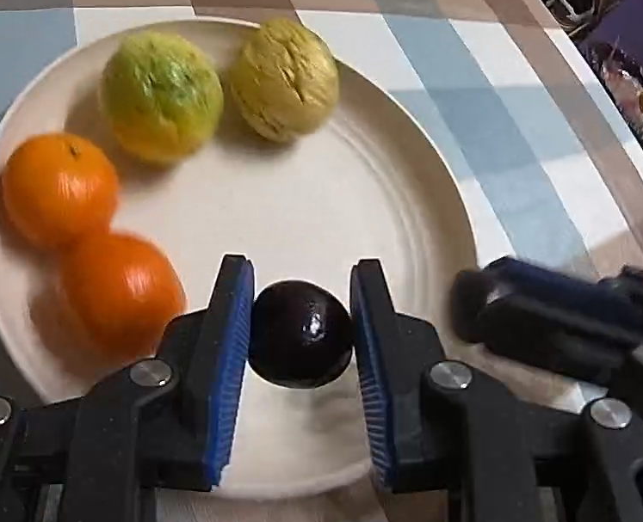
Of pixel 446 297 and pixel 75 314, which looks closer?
pixel 75 314

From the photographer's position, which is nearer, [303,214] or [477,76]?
[303,214]

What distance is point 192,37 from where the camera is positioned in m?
0.25

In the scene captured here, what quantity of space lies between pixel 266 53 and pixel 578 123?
32.4 cm

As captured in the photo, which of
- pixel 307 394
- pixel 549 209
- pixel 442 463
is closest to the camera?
pixel 442 463

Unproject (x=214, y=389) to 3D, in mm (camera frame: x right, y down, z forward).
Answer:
(-16, 21, 81)

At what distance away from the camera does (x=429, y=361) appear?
91 millimetres

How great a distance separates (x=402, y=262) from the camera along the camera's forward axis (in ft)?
0.89

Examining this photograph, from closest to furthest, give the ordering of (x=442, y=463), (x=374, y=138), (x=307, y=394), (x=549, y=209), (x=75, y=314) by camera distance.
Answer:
(x=442, y=463) → (x=75, y=314) → (x=307, y=394) → (x=374, y=138) → (x=549, y=209)

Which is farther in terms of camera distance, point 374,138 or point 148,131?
point 374,138

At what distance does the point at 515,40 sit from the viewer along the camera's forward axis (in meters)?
0.44

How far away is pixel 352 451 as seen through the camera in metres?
0.20

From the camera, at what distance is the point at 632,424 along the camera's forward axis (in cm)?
7.0

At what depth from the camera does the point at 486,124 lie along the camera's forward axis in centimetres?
36.3

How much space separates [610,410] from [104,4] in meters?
0.31

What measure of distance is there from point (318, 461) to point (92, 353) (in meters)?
0.10

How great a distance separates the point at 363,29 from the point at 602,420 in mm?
340

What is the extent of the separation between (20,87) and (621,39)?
1.72 metres

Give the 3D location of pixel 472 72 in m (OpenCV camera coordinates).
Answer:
(0.120, -0.144, 0.385)

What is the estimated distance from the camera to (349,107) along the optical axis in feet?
0.94

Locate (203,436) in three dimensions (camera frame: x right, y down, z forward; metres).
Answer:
(-0.017, 0.027, 0.076)

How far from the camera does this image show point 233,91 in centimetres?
24.5

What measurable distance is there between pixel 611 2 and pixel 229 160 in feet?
5.89
